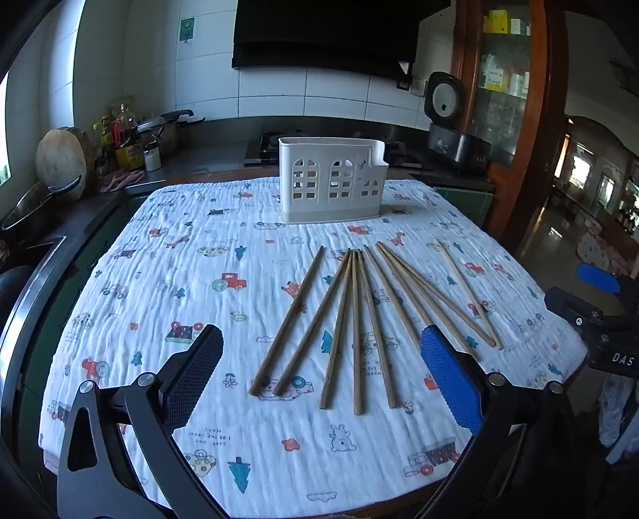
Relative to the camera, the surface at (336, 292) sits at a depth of thirty-one centimetres.
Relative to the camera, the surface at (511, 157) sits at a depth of eighty-eight centimetres.
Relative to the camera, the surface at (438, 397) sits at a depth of twenty centimetres.
